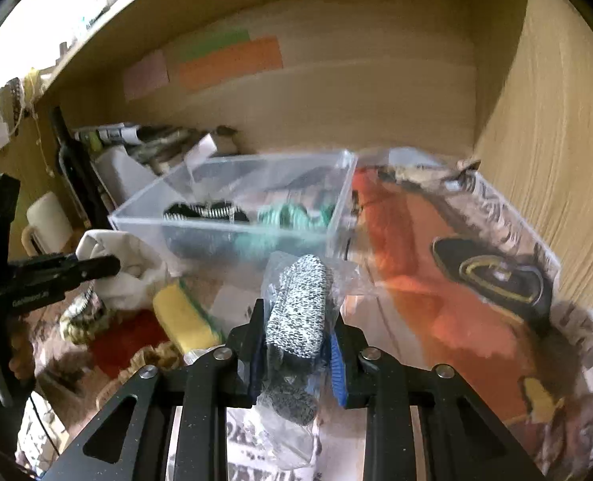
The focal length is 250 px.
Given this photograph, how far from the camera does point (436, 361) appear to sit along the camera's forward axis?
0.13 m

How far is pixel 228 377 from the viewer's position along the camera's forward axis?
0.07 m

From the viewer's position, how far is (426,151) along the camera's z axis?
355 millimetres

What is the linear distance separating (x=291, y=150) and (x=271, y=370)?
0.40 metres

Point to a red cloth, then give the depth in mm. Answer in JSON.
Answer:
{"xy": [121, 342], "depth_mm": 170}

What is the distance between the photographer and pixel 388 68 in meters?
0.29

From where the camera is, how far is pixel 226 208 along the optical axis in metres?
0.29

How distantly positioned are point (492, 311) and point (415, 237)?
0.12 meters

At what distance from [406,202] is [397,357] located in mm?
227

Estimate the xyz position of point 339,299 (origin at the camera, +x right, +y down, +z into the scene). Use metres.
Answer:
(0.019, 0.027, 0.108)

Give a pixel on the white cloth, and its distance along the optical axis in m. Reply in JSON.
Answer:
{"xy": [130, 263], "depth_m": 0.189}

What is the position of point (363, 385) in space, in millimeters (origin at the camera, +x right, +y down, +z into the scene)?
(21, 45, 64)

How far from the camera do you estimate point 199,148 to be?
0.38 meters

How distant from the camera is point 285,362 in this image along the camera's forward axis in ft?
0.30

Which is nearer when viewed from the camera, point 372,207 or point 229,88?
point 372,207

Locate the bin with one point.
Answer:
(237, 223)

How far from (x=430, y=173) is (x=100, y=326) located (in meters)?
0.51

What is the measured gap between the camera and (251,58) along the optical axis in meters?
0.33

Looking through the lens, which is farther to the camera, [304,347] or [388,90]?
[388,90]

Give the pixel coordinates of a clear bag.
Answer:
[301, 302]

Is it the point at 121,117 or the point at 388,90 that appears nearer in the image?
the point at 388,90
